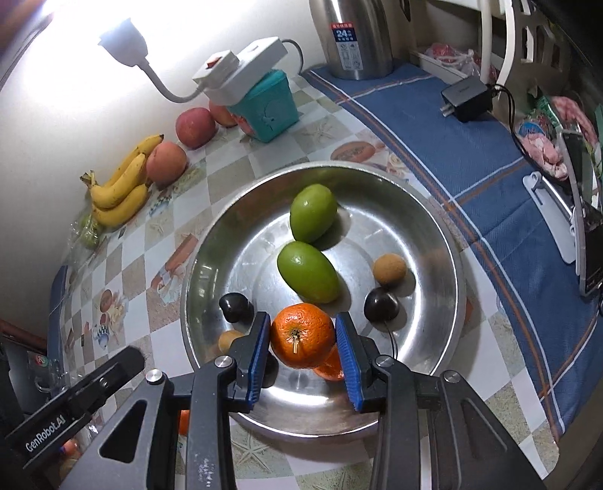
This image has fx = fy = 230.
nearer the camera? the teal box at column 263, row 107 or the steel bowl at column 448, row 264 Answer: the steel bowl
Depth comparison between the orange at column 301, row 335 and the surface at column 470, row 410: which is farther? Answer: the orange at column 301, row 335
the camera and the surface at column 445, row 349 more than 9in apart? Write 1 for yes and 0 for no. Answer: 0
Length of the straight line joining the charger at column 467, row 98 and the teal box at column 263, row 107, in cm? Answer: 26.5cm
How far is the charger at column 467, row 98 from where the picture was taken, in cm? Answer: 17.9cm
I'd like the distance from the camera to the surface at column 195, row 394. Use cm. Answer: 6.0cm
